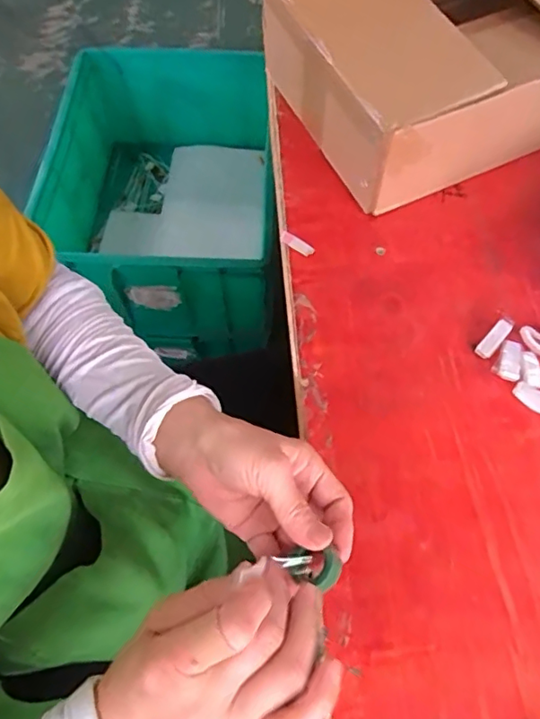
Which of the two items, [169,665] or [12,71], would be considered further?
[12,71]

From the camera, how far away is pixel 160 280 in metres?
0.902

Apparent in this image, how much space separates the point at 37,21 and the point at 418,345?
1.944m

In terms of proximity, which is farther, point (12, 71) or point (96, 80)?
point (12, 71)

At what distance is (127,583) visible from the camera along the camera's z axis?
0.434 meters

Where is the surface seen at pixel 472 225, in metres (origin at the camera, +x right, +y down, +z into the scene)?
(0.207, -0.138, 0.564)

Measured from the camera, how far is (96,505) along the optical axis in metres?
0.447

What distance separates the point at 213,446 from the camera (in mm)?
348

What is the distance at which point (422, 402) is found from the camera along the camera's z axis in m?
0.469

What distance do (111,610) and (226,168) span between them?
104.8 cm

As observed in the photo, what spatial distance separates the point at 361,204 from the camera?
1.850 ft

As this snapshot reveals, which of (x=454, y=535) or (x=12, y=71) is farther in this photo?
(x=12, y=71)

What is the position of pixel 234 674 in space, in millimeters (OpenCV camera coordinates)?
(-17, 153, 267)

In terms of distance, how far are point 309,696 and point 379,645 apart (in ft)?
0.451

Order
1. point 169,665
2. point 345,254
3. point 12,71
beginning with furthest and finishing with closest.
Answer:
1. point 12,71
2. point 345,254
3. point 169,665

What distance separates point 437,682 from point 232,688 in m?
0.184

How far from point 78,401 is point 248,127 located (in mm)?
981

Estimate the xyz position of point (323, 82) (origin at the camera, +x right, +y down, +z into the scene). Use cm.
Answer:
(5.1, -26.5, 52.6)

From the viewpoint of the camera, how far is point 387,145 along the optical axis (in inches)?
18.88

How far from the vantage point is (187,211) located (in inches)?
47.66

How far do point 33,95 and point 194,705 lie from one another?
1869mm

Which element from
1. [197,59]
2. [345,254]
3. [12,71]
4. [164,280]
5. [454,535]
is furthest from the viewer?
[12,71]

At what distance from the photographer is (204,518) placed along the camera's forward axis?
52.0 centimetres
